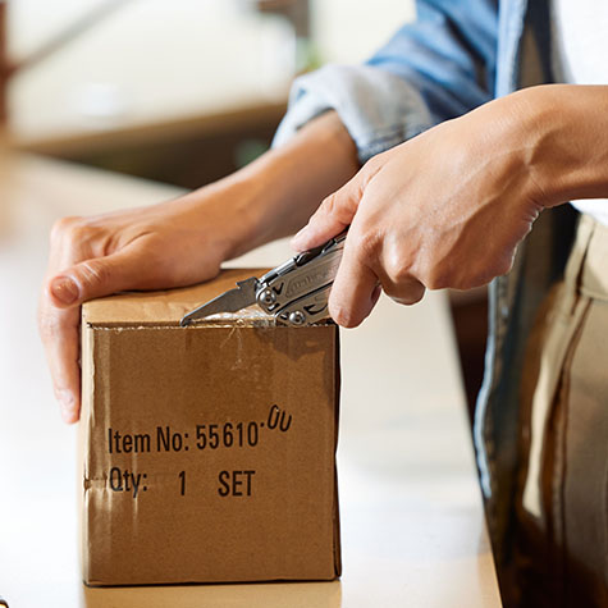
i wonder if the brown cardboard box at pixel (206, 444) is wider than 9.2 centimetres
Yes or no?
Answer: yes
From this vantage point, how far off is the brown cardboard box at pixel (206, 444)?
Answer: 67.6 centimetres
